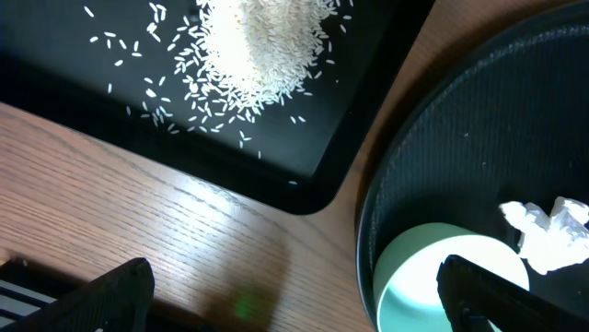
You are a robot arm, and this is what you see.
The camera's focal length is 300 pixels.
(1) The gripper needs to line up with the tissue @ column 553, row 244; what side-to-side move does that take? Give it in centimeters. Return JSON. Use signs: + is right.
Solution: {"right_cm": 21.8}
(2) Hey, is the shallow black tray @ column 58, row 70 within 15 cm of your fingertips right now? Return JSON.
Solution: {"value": false}
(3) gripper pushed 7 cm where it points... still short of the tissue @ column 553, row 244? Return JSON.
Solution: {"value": true}
